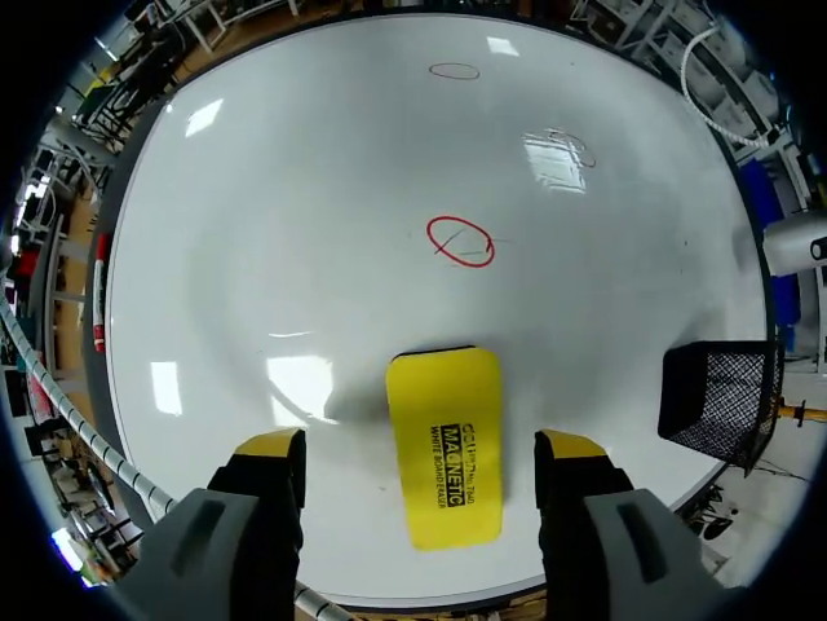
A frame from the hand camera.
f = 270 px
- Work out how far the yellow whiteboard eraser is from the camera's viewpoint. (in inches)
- 4.4 inches
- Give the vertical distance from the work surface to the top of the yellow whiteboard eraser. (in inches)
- 1.1 inches
